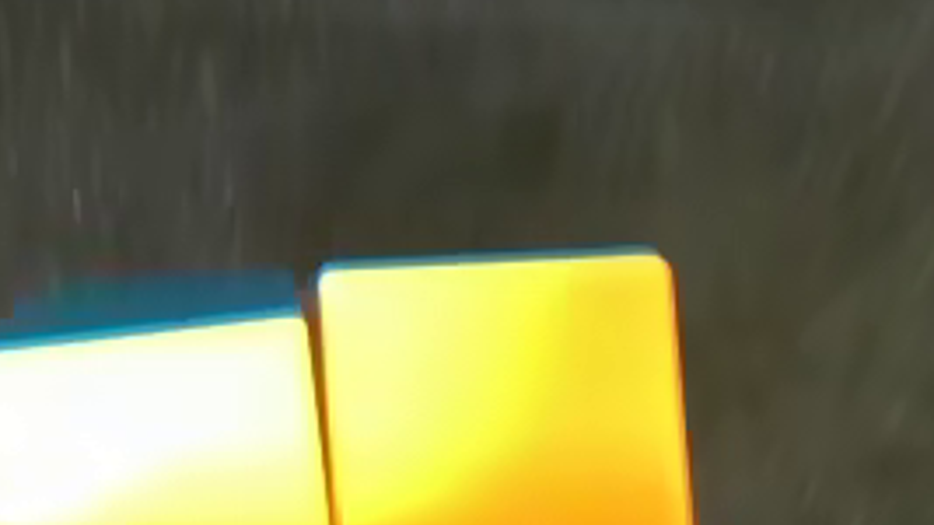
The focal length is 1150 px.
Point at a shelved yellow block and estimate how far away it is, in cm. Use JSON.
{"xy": [494, 358], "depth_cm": 8.1}
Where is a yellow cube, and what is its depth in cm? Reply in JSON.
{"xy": [127, 439], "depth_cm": 7.9}
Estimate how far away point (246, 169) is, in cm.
19.7
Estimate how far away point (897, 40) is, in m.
0.205
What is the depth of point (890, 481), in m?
0.195
